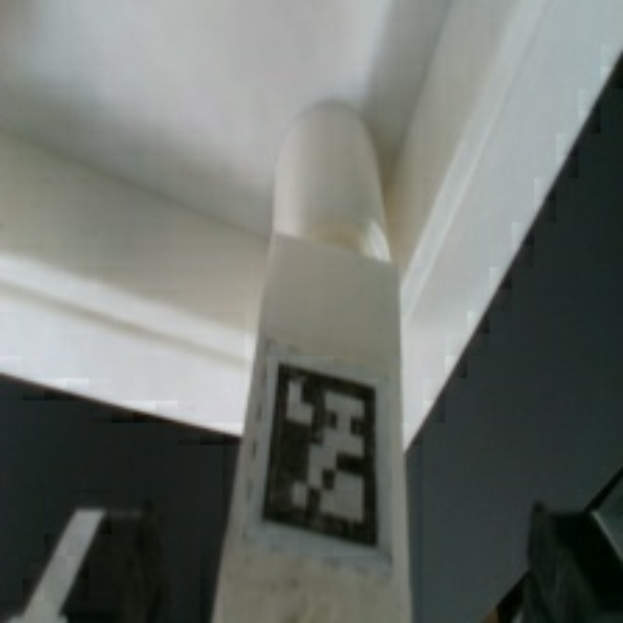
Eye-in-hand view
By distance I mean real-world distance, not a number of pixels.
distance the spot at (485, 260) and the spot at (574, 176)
~2 inches
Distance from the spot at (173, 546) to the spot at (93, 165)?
6 inches or so.
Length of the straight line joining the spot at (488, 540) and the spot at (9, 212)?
~10 inches
